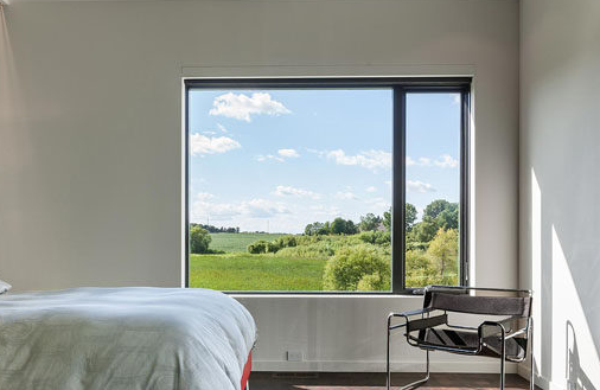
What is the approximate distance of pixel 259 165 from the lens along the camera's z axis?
4696 mm

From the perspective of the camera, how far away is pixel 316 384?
3908 millimetres

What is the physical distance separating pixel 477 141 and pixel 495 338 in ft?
5.55

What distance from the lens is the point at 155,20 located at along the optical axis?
14.9ft

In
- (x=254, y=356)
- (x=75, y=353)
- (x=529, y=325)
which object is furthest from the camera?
(x=254, y=356)

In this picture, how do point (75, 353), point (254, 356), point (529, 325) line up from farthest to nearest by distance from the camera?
1. point (254, 356)
2. point (529, 325)
3. point (75, 353)

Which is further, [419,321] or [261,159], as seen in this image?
[261,159]

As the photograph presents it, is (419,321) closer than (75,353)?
No

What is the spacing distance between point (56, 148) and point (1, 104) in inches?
22.4

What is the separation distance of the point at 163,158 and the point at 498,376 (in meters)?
3.19

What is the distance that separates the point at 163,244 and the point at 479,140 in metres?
2.71

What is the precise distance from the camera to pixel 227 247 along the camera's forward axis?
4629 millimetres

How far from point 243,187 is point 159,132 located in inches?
32.7

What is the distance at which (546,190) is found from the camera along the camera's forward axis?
156 inches

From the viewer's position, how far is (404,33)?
4.54 meters

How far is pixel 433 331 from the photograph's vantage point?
12.2ft

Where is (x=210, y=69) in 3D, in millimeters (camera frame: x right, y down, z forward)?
(-734, -1022, 4521)

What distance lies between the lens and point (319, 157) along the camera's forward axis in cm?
467

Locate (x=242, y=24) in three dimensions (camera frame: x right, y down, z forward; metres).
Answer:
(-0.47, -1.39, 4.54)

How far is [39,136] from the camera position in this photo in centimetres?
447

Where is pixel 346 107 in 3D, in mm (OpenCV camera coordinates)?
(393, -735, 4674)

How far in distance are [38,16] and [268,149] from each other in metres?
2.18
